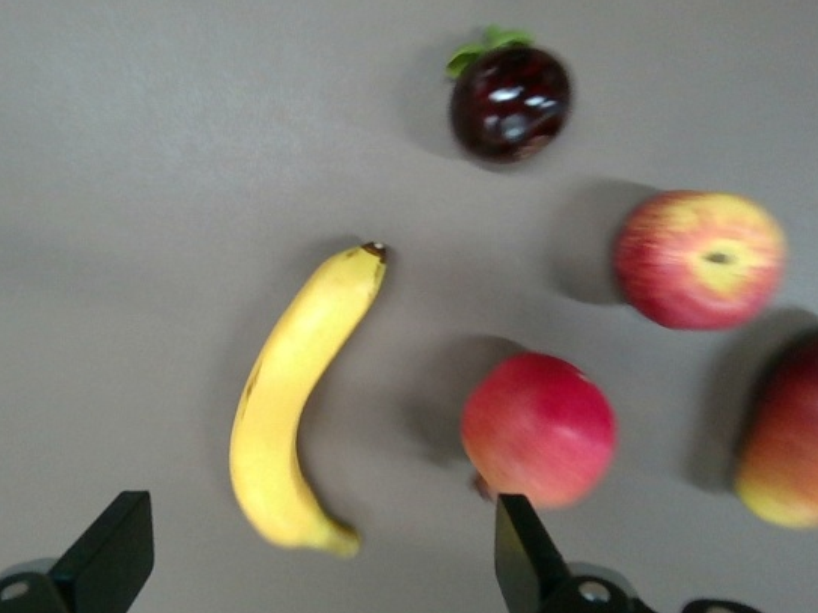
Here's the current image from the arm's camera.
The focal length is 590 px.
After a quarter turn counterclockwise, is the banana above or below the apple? below
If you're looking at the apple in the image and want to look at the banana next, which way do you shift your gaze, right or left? left
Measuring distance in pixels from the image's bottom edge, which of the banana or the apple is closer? the banana
